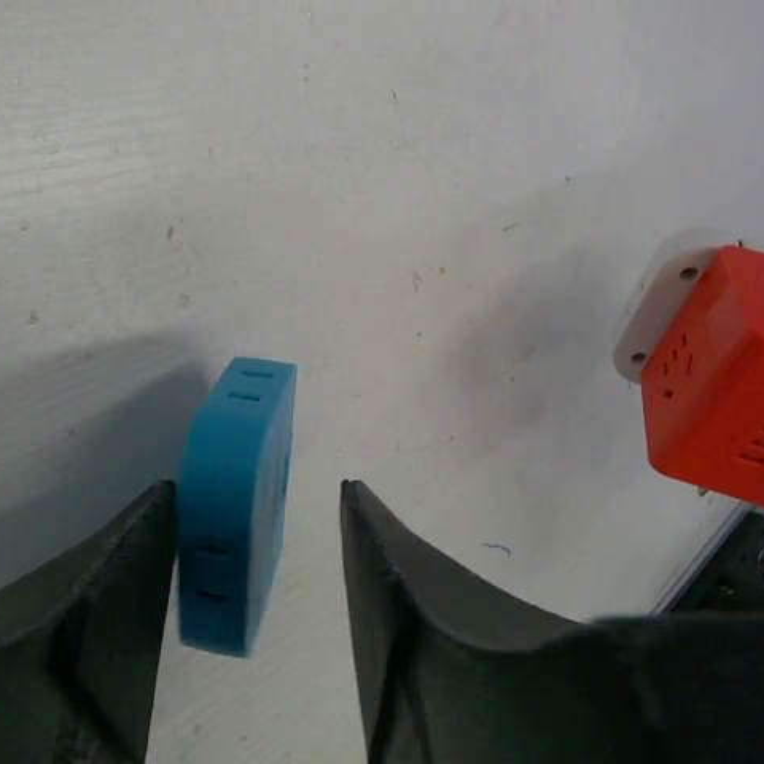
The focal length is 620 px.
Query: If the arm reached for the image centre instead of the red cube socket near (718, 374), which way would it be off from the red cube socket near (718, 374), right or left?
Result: Left
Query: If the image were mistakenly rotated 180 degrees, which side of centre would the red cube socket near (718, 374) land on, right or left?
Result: Left
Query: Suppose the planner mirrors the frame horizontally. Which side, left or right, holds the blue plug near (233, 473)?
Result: Right
